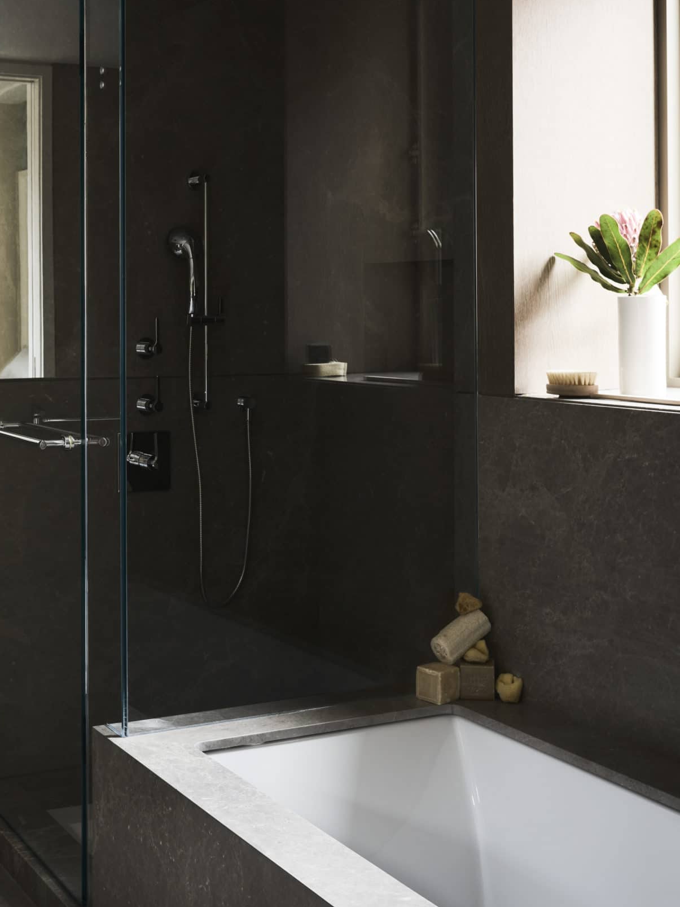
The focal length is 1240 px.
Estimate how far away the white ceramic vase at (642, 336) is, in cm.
258.6
